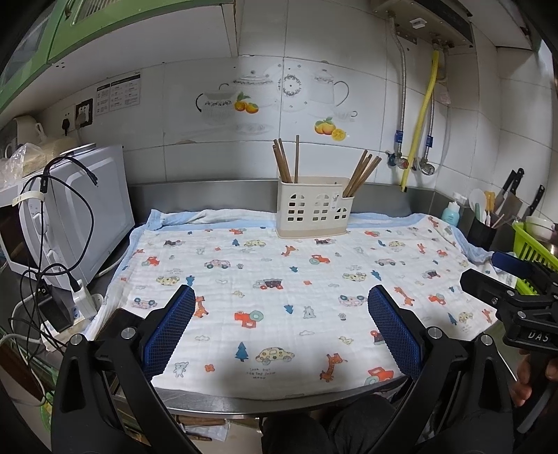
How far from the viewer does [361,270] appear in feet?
1.408

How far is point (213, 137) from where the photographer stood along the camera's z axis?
53.0 centimetres

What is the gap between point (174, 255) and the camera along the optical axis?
434 mm

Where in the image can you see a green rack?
[533, 258]

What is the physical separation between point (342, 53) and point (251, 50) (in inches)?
10.34

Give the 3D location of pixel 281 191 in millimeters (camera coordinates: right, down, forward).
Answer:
(0, -79, 485)

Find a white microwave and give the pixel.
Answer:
[69,216]

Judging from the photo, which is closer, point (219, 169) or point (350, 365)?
point (350, 365)

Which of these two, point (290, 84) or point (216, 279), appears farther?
point (290, 84)

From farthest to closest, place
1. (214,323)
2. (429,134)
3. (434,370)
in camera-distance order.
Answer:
1. (429,134)
2. (214,323)
3. (434,370)

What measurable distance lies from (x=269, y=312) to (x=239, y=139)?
0.445 metres

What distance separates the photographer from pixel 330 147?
594mm

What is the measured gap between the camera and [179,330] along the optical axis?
85 mm

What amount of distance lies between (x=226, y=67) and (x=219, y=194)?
0.358 metres

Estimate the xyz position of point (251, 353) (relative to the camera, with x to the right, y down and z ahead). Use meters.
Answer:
(-0.041, 0.173, 0.255)

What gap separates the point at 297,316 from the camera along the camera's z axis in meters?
0.321

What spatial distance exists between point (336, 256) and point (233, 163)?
370 mm

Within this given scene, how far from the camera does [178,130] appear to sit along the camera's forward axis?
0.501m

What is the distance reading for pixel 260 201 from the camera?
0.607 meters

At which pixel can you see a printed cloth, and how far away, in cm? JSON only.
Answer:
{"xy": [279, 279], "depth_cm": 39.8}

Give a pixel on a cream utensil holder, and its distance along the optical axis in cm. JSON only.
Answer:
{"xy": [314, 207], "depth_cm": 50.7}
